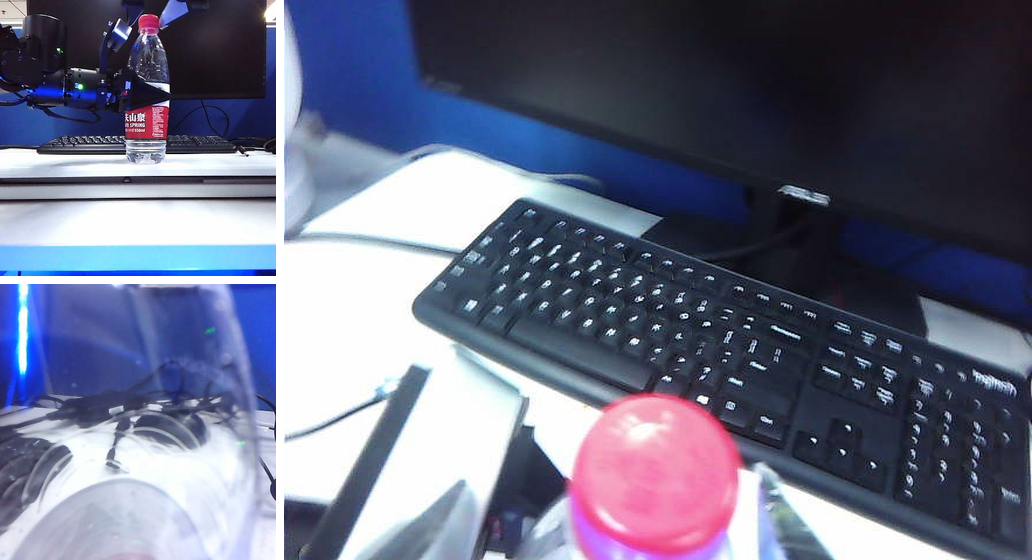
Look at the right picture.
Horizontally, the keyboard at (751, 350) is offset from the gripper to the right.
